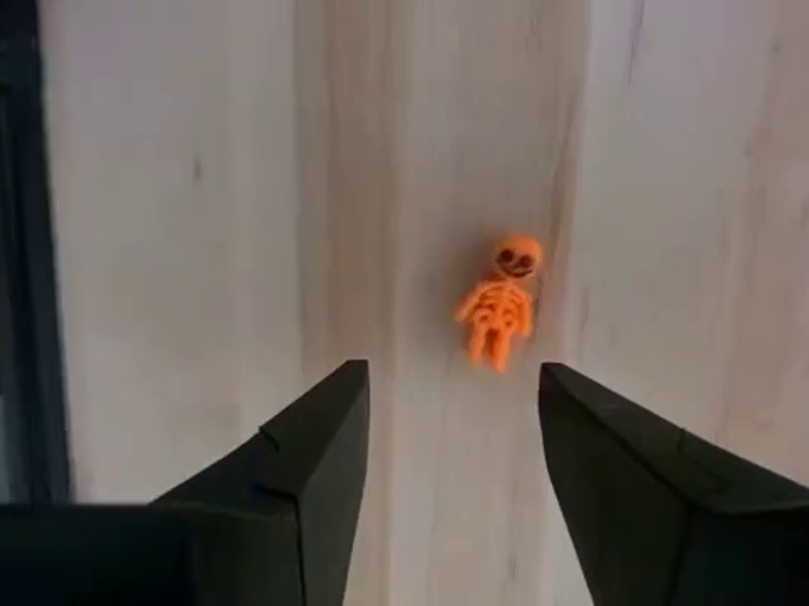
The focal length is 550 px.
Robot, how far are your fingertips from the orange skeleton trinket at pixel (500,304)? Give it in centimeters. 3.4 centimetres.
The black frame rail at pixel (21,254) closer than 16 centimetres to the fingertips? Yes.
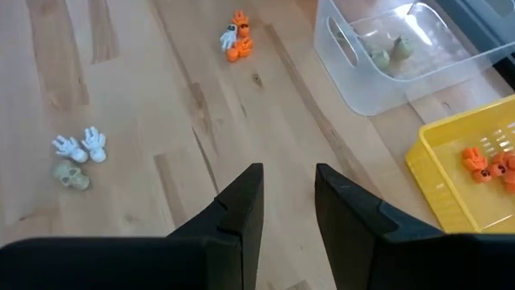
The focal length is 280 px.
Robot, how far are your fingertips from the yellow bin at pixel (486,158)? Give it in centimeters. 27.7 centimetres.
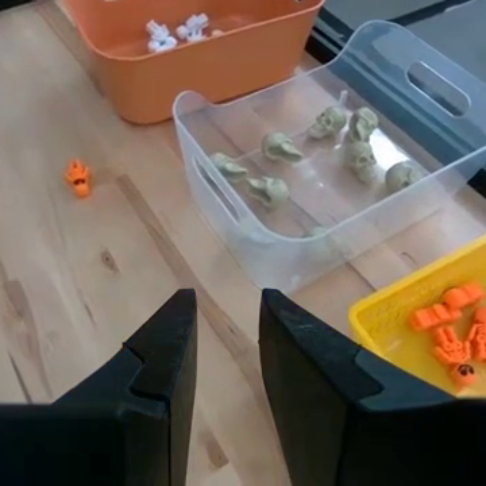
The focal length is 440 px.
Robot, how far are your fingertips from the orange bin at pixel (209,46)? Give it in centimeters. 27.8 centimetres.
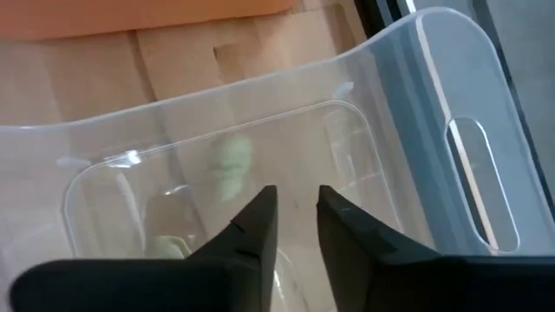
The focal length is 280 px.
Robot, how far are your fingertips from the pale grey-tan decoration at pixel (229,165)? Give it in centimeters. 6.5 centimetres.
